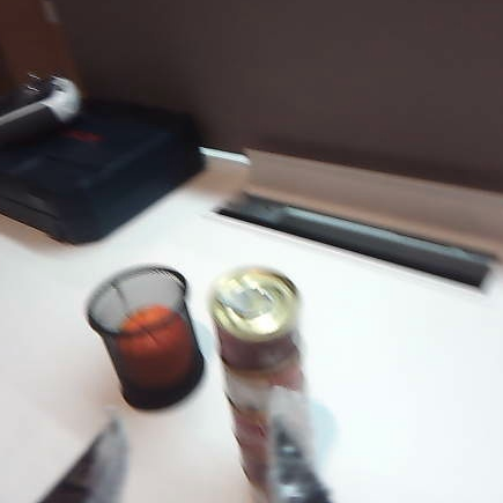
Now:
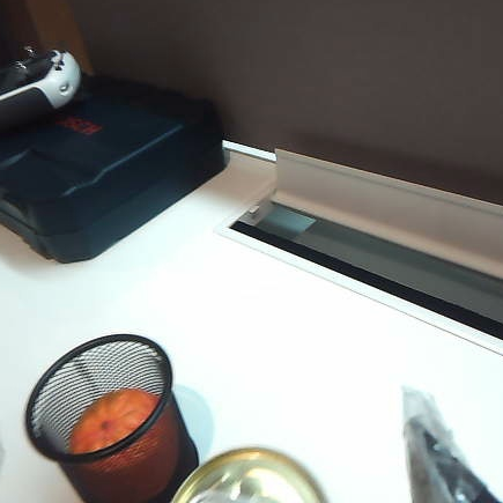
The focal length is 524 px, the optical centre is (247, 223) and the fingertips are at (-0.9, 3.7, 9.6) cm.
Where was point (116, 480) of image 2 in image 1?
[149, 360]
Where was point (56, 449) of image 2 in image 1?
[109, 330]
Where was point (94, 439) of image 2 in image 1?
[134, 326]
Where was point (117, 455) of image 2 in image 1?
[151, 337]
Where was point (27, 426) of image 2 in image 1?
[89, 318]
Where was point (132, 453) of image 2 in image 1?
[161, 338]
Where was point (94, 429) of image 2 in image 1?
[133, 322]
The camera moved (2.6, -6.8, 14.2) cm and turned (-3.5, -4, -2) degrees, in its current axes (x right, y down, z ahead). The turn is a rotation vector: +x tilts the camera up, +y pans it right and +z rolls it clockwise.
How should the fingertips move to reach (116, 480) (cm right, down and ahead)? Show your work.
Match in image 1: (149, 360)
Lens distortion: small
Corrected for the turn = (149, 360) rotated by (3.5, 4, 2) degrees = (183, 322)
Parallax in y = 322 − 480 = -158 px
Pixels from centre = 322 − 223 = 99 px
Depth = (focal length × move down − pixels from centre × move ahead) / parallax = (524 × (-6.8) − 99 × 14.2) / (-158) = (-3563.2 − 1405.8) / (-158) = -4969 / (-158) = 31.4 cm
Right of the camera ≈ -7.8 cm
Down from the camera ≈ 15.3 cm
From the fingertips = (right, down, depth) − fingertips = (-7.8, 15.3, 31.4) − (-0.9, 3.7, 9.6) = (-6.9, 11.6, 21.8) cm
Between the fingers? no
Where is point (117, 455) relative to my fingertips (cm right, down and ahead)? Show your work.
Match in image 1: (151, 337)
Lens distortion: small
Corrected for the turn = (151, 337) rotated by (3.5, 4, 2) degrees = (186, 300)
Parallax in y = 300 − 455 = -155 px
Pixels from centre = 300 − 223 = 77 px
Depth = (focal length × move down − pixels from centre × move ahead) / parallax = (524 × (-6.8) − 77 × 14.2) / (-155) = (-3563.2 − 1093.4) / (-155) = -4656.6 / (-155) = 30.0 cm
Right of the camera ≈ -7.4 cm
Down from the camera ≈ 13.1 cm
From the fingertips = (right, down, depth) − fingertips = (-7.4, 13.1, 30.0) − (-0.9, 3.7, 9.6) = (-6.5, 9.4, 20.4) cm
Between the fingers? no
